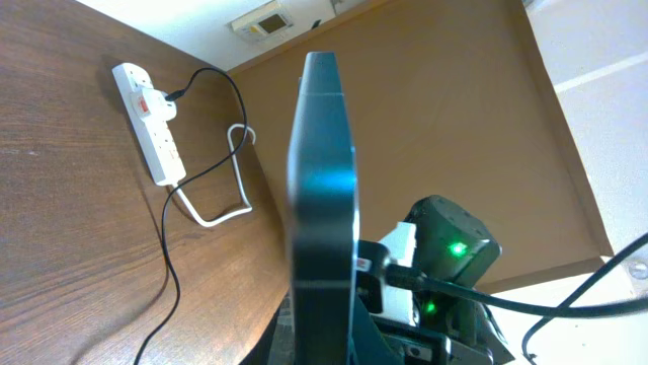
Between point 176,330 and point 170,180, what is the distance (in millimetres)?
230

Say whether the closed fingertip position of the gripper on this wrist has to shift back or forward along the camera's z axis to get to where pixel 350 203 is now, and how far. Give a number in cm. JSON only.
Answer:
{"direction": "back", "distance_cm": 4.5}

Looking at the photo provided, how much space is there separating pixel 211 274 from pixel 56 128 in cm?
32.4

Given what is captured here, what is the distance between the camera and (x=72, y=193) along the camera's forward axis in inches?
15.47

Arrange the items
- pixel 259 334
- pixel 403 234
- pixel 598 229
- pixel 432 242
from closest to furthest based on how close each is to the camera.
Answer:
pixel 403 234 → pixel 432 242 → pixel 259 334 → pixel 598 229

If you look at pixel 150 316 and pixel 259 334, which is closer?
pixel 150 316

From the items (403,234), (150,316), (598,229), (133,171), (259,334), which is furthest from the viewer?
(598,229)

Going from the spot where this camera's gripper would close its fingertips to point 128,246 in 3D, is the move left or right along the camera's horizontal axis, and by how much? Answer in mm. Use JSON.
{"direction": "left", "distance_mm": 265}

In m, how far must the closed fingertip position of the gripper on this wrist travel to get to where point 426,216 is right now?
0.192

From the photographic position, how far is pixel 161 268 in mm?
483

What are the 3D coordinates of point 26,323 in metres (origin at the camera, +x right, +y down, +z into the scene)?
(-0.280, 0.132, 0.306)

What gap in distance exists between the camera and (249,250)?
0.748m

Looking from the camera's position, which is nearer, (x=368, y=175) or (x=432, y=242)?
(x=432, y=242)

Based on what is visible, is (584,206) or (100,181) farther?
(584,206)

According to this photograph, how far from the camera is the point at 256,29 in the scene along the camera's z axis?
2.516 feet

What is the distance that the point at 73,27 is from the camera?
0.481m

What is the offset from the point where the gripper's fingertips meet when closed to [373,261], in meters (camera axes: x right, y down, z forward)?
(0.028, 0.011, 0.093)

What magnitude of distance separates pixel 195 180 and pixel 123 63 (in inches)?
9.18

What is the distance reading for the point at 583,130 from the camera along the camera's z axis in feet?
5.536

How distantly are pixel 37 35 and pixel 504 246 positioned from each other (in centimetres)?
97.2

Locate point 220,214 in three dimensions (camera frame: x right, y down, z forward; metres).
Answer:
(-0.218, 0.065, 0.683)

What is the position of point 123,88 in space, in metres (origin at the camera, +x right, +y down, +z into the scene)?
(-0.325, -0.151, 0.524)

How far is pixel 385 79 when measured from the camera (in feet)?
2.851

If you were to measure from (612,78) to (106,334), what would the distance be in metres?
2.221

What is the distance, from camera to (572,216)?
2.525ft

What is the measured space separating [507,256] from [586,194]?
227mm

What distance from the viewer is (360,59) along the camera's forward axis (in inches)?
34.75
